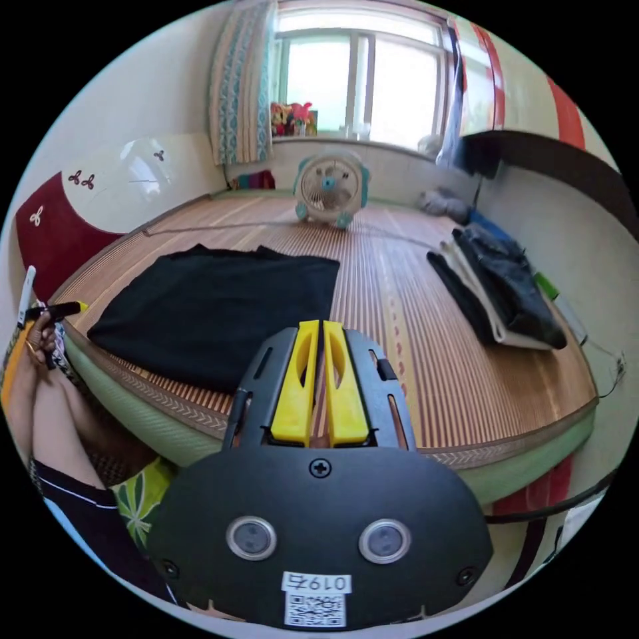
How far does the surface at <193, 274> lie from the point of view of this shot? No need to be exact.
That's 62 cm.
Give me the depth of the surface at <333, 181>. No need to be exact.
Roughly 94 cm.
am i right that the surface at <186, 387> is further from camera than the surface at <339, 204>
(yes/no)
no
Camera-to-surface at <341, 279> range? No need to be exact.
Maybe 66 cm.
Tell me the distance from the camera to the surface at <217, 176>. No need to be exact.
The depth is 197 cm.
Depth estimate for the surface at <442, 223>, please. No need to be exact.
Depth: 155 cm.
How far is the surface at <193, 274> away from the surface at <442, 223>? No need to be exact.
roughly 217 cm
